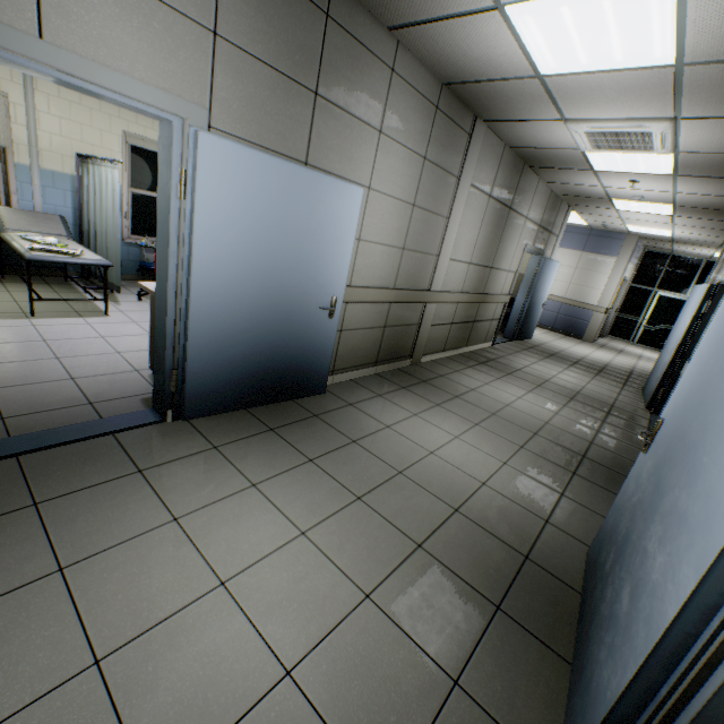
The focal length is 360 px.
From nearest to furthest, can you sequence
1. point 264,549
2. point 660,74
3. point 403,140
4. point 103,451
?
point 264,549, point 103,451, point 660,74, point 403,140

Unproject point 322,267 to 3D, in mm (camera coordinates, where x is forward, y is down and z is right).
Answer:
(3207, -837, -346)

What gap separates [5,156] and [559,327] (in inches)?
532

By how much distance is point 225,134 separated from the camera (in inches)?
94.5

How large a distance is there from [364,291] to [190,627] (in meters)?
3.21

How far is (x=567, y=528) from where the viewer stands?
2.64 meters

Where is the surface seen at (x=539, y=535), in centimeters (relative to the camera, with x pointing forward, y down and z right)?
(251, 120, 123)

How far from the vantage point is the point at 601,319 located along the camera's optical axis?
11.1 metres

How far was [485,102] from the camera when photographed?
13.0 ft

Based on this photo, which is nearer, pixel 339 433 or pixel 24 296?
pixel 339 433

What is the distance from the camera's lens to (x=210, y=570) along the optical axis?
177cm

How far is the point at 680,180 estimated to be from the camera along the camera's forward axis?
16.6 feet

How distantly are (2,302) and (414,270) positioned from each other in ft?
16.7

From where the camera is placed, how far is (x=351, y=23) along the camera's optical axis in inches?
109

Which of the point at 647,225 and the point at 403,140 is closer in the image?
the point at 403,140

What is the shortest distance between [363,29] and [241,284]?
7.39ft

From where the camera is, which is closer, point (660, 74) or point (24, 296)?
point (660, 74)

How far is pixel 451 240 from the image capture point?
5039mm

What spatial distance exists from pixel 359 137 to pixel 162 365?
101 inches

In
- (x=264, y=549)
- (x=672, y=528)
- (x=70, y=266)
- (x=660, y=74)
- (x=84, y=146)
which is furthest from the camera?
(x=70, y=266)

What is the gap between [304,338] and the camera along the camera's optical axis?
3.37 meters

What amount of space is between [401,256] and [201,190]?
2514 millimetres

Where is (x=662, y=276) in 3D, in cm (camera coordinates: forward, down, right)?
(1268, -299, 1052)
